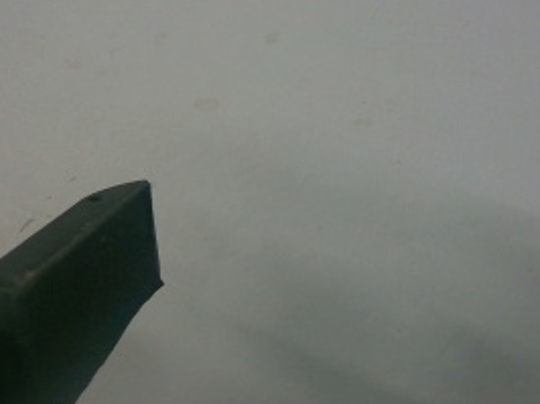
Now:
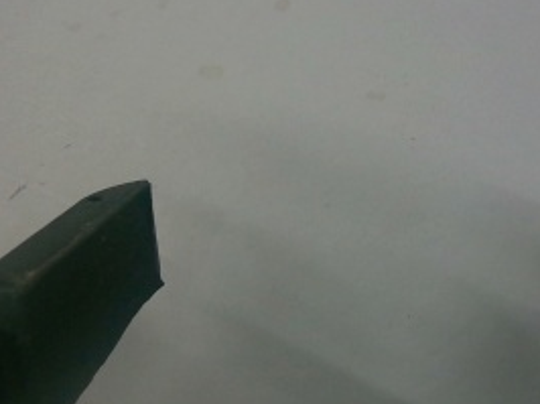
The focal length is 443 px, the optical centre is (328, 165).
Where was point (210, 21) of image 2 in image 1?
[206, 52]
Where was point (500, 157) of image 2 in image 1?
[489, 171]
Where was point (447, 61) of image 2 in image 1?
[435, 81]
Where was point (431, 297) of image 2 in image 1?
[427, 310]
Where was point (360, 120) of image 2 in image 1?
[353, 142]
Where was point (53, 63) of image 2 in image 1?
[57, 99]
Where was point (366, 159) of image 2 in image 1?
[360, 179]
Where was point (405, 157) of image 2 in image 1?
[397, 175]
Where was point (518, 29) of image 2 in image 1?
[502, 47]
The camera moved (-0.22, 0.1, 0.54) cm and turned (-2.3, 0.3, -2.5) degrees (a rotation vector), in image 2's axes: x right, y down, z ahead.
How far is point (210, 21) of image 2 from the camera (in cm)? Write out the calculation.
In image 1: (206, 52)
Lens distortion: small
With the camera's turn undone = (206, 52) rotated by (2.3, -0.3, 2.5) degrees = (208, 27)
Disparity in y = 27 - 21 = 6 px, too small to triangulate
Estimated depth: about 17.2 cm
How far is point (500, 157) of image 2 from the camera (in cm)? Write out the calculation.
In image 1: (489, 171)
Lens distortion: small
With the camera's turn undone = (489, 171) rotated by (2.3, -0.3, 2.5) degrees = (486, 160)
Disparity in x = 486 - 500 = -14 px
Pixels from centre = 486 - 328 = 158 px
Depth = (focal length * move right - pixels from centre * move ahead) / disparity = (443 * (-0.22) - 158 * 0.54) / (-14) = (-97.46 - 85.32) / (-14) = -182.78 / (-14) = 13.1 cm
